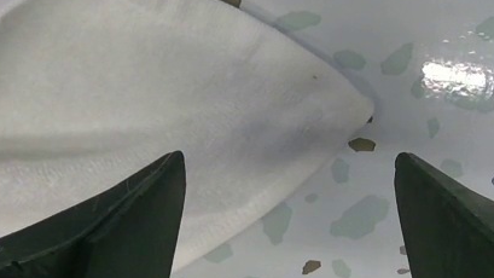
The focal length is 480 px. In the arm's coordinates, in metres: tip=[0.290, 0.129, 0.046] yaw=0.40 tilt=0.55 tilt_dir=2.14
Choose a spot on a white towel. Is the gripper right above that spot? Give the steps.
White towel: pixel (44, 87)
Going straight down, the gripper lands at: (299, 121)
Offset right in the picture ≈ -0.103 m
Offset up in the picture ≈ 0.011 m
Picture right, in the arm's axes = (cos(yaw), sin(yaw)) = (cos(0.40), sin(0.40)) = (0.921, 0.389)
Picture up, in the arm's axes = (-sin(yaw), cos(yaw)) = (-0.389, 0.921)
Move = offset right * picture right + offset up * picture up = -0.103 * (0.921, 0.389) + 0.011 * (-0.389, 0.921) = (-0.099, -0.030) m
New position = tip + move = (0.290, 0.129) + (-0.099, -0.030) = (0.191, 0.099) m
Distance to move = sqrt((-0.099)^2 + (-0.030)^2) = 0.103 m
Lined up (within 0.02 m)? 0.103 >= 0.02, so no
